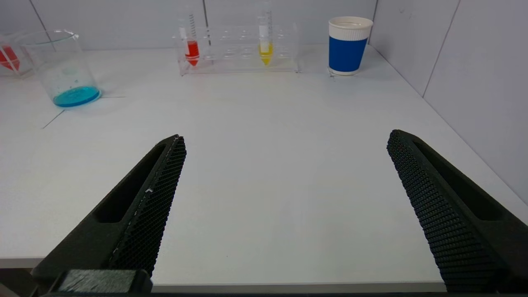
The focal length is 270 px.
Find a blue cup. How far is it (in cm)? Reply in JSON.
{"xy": [349, 29], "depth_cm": 45.5}
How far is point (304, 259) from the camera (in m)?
0.223
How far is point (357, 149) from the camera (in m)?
0.338
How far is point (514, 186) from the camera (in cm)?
27.6
